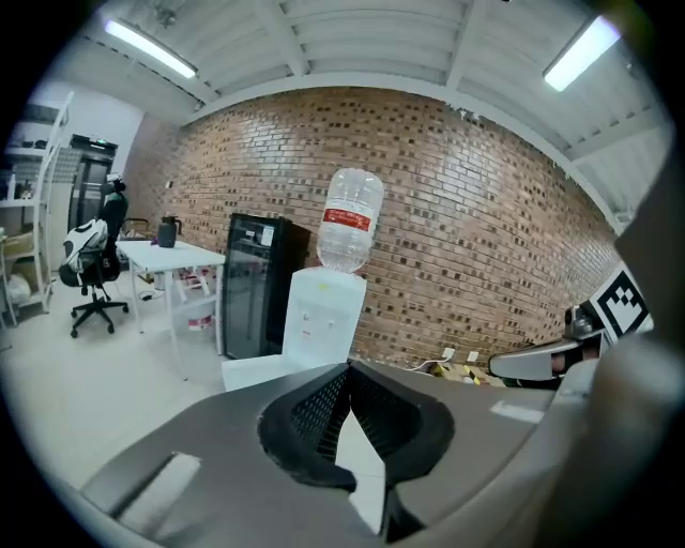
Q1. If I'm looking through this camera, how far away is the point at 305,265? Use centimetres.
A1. Depth: 116.8 cm.

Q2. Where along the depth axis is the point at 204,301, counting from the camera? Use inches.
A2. It's about 30.5 in away.

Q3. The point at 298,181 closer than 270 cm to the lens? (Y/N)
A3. Y

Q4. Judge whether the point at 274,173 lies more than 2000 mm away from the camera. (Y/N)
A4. N

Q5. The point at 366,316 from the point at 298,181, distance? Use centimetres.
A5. Looks like 114.4 cm.

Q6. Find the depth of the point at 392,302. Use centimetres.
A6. Estimated at 111.5 cm.

